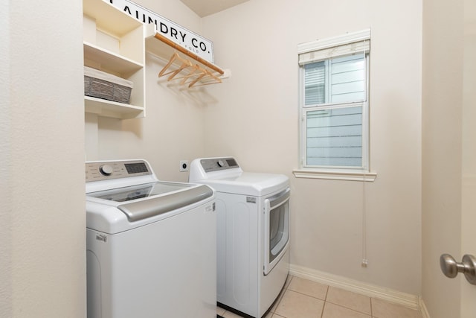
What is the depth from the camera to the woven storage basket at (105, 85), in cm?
131.9
